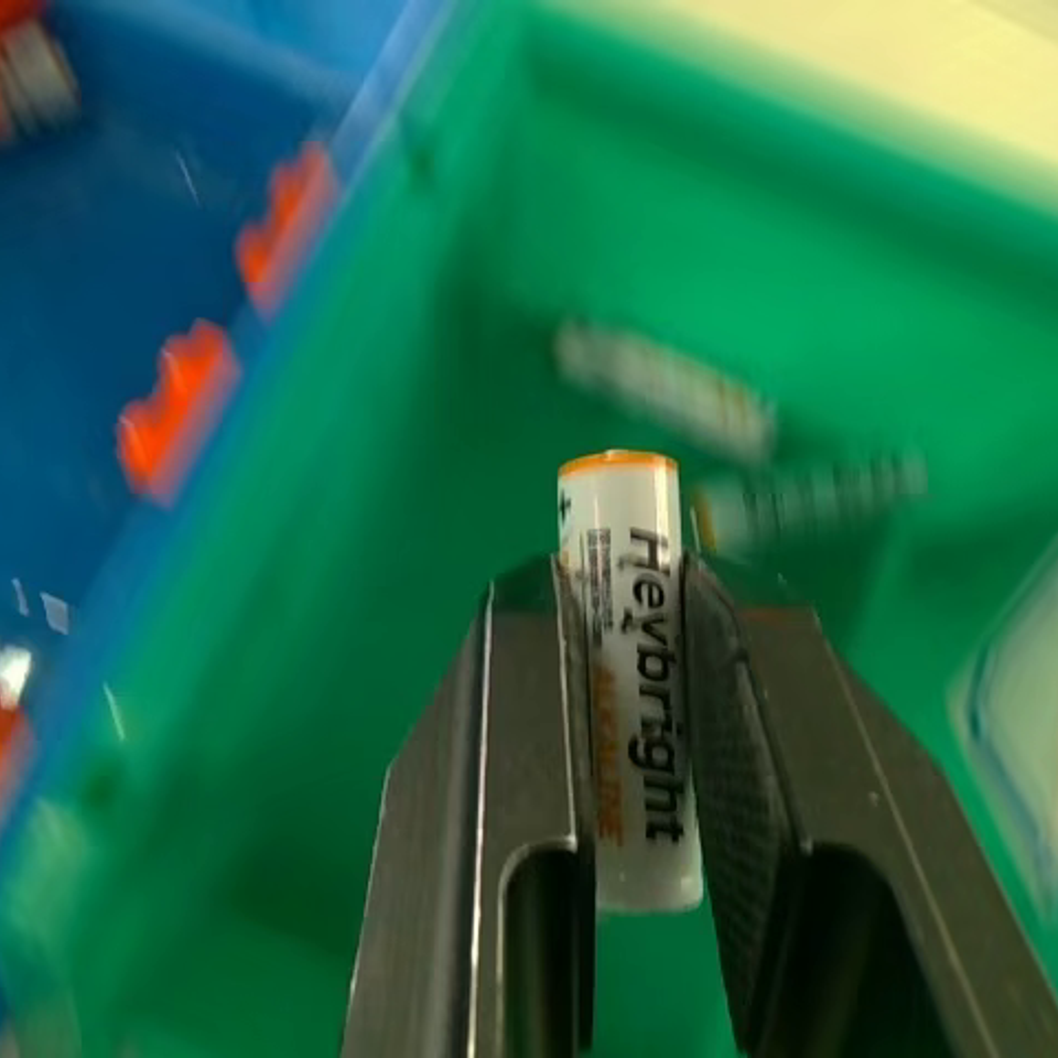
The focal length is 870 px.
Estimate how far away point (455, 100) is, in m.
0.127
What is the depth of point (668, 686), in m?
0.088
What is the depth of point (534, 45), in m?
0.131
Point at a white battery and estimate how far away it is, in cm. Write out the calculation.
Location: (629, 660)
Edges: (616, 452), (640, 910)
Span in pixels = sqrt((640 - 616)**2 + (910 - 452)**2) = 459 px
Physical span ~ 4.8 cm
Depth = focal length * physical span / span in pixels = 870 * 4.8 / 459 = 9.1 cm
